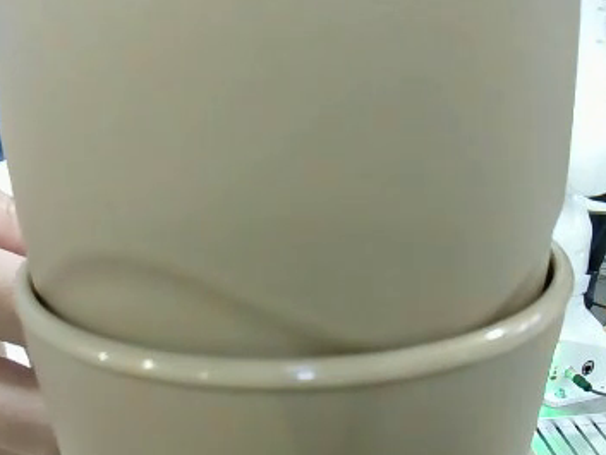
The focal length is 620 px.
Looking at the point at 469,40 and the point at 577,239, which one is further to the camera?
the point at 577,239

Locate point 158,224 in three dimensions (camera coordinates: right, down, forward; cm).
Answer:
(-1.4, 0.0, 6.0)

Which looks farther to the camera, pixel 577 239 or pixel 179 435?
pixel 577 239

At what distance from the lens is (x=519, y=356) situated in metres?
0.069

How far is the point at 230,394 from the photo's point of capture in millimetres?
60

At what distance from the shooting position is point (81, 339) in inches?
2.57

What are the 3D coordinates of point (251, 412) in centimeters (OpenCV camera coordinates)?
(-0.5, 1.9, 6.1)

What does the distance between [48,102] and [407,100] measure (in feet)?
0.116

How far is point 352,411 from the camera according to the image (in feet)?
0.202

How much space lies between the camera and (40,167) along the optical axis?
2.48 inches

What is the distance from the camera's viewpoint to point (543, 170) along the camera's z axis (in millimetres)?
69

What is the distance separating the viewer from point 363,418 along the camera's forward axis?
2.44 inches

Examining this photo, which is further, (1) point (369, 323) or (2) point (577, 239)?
(2) point (577, 239)

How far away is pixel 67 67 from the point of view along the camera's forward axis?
2.23 inches

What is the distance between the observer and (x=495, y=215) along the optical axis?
6.5cm

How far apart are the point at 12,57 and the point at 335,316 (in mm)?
44

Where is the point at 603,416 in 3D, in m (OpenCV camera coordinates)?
(0.431, 0.251, 0.783)

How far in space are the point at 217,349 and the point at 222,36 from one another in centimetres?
3.1

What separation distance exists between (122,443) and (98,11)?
0.155 feet

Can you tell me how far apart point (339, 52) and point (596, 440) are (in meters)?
0.831
